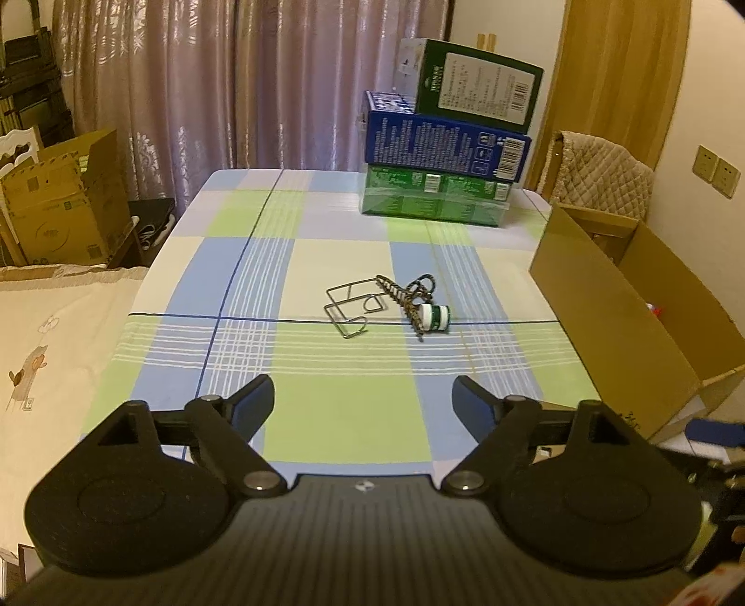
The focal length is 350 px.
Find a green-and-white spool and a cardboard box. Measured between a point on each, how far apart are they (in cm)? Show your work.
Green-and-white spool: pixel (436, 316), depth ~ 39.5 cm
Cardboard box: pixel (454, 80), depth ~ 44.3 cm
Offset across the image ~ 35.4 cm
Depth offset = 44.3 - 39.5 = 4.8 cm
Total distance = sqrt(offset across the image**2 + depth offset**2) = sqrt(35.4**2 + 4.8**2) = 35.7 cm
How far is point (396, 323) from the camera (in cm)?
41.2
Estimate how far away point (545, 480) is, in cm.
5.2
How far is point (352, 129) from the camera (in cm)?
141.0
